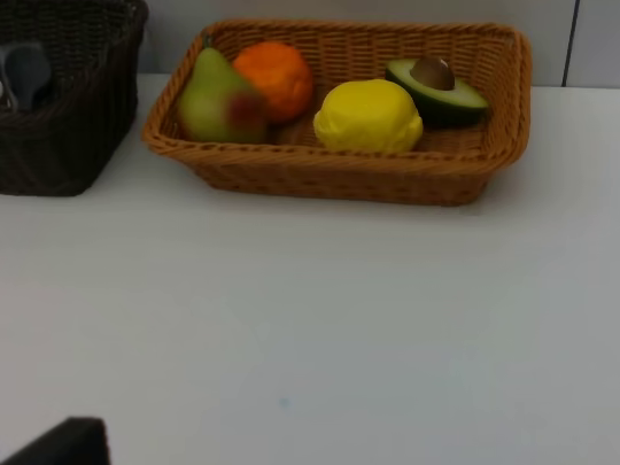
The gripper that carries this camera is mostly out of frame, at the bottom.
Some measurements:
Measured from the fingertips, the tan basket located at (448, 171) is 387mm away.
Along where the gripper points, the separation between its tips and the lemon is 438mm.
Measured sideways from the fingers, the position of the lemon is 3mm left.
